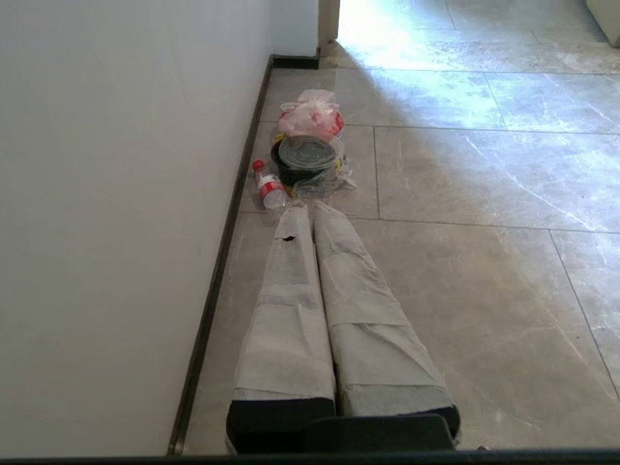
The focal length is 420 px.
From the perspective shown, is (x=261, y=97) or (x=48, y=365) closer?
(x=48, y=365)

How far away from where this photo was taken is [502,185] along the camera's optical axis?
119.1 cm

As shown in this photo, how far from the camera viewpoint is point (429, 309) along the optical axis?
91.4 centimetres

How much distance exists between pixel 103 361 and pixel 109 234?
0.140m

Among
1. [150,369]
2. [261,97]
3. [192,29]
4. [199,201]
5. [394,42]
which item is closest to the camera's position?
[150,369]

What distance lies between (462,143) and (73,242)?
46.66 inches

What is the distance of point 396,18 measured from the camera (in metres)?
1.943

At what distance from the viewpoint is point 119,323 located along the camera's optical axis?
0.472 meters

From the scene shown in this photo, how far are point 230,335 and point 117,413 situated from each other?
38.1 cm

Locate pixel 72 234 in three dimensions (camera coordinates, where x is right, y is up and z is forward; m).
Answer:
(-0.217, -0.002, 0.369)

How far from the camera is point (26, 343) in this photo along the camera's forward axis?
0.314 m

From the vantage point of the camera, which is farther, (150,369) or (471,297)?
(471,297)

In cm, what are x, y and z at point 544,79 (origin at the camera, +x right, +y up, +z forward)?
(82.1, 53.9, 157.5)

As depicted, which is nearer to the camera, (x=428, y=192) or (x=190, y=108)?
(x=190, y=108)

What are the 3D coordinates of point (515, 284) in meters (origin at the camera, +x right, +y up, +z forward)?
(0.446, -0.115, 0.966)

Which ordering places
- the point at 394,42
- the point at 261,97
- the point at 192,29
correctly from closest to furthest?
the point at 192,29 < the point at 261,97 < the point at 394,42

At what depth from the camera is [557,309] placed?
92.8cm

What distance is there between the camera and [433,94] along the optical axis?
150.1 cm

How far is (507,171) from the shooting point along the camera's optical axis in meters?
1.230

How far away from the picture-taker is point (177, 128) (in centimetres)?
63.6

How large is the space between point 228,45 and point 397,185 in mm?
562

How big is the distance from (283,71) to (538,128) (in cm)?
88.1

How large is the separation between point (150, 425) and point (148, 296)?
0.640 feet
